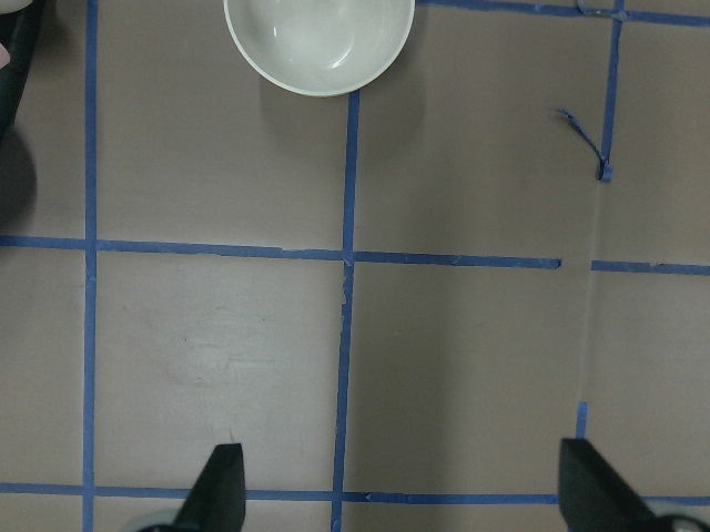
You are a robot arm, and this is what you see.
**Question:** distance from camera to pixel [32, 429]? I need it in meters.
**Answer:** 0.490 m.

**Question:** Measure how far pixel [265, 467] and the white bowl at [320, 44] are from each other. I need it in meters.
**Answer:** I get 0.403 m.

**Question:** Is pixel [385, 489] more in the foreground than pixel [366, 64]?
**Answer:** No.

**Question:** Can you tell how far pixel [376, 124] is from the camera? I need it in meters.
**Answer:** The depth is 0.482 m.

